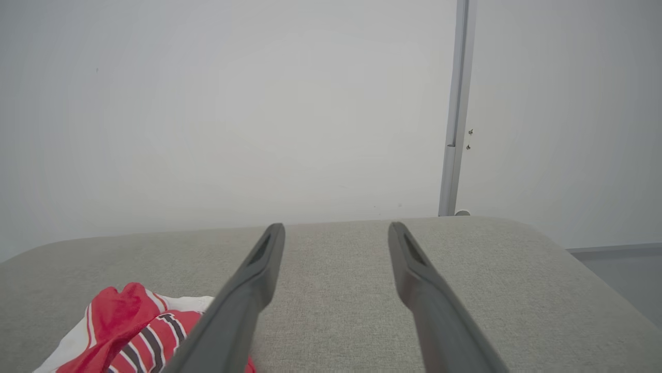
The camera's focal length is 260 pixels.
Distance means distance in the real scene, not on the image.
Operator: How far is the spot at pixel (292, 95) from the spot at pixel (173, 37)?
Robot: 10.8 in
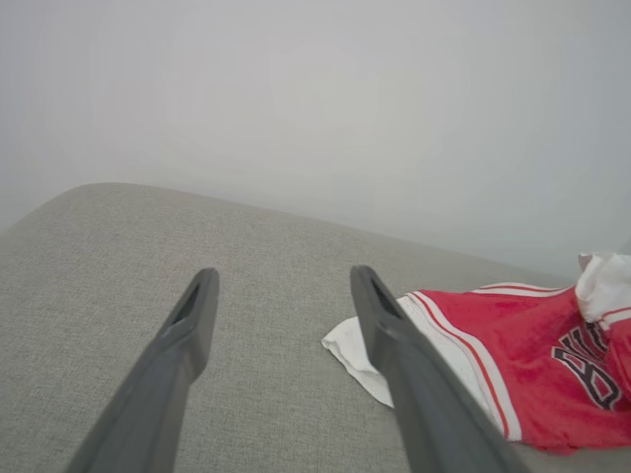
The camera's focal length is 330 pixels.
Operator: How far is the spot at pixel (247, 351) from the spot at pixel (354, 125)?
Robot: 17.0 in
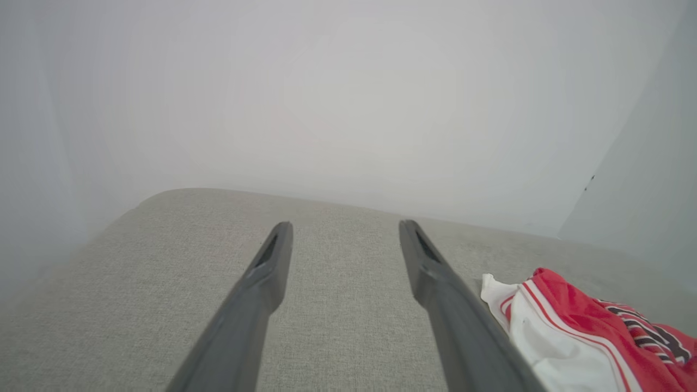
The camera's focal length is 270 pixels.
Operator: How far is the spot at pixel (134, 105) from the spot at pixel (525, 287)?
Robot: 30.9 in
